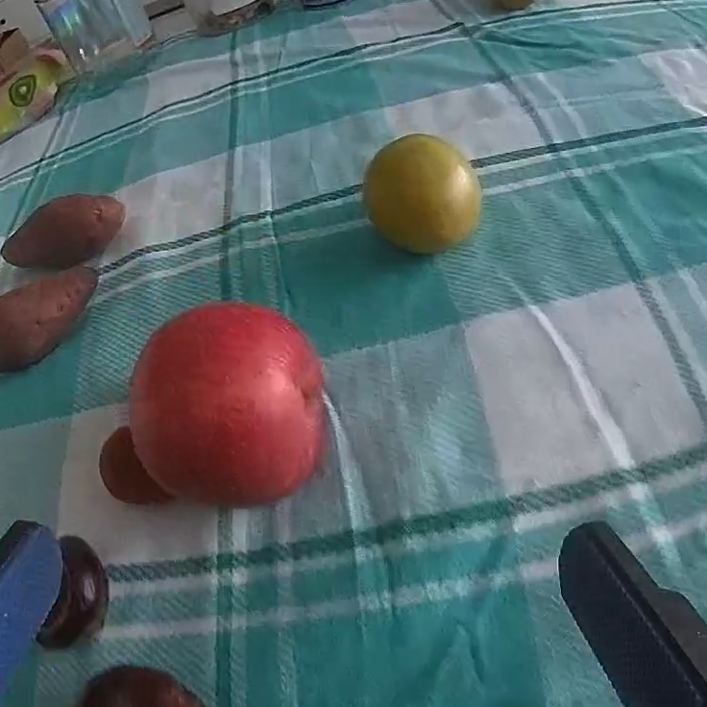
Suppose an object were set at the exact midpoint of the green fruit at [418, 186] and the red apple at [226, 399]. Would it show up right of the green fruit at [418, 186] in the image?
A. yes
B. no
B
With the camera looking straight north, which compass direction, east or west, leads from the green fruit at [418, 186] toward the red apple?
A. east
B. west
B
